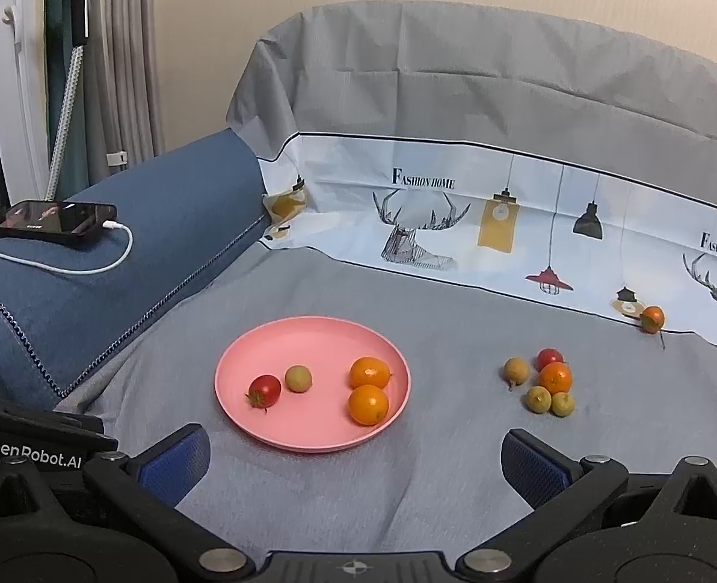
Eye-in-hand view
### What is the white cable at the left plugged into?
The white cable is plugged into the phone lying on the blue armrest.

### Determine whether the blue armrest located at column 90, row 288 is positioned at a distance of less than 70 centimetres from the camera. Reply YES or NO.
YES

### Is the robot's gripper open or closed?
Open

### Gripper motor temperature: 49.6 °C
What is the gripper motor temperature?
49.6 °C

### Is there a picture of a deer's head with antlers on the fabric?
Yes, there is.

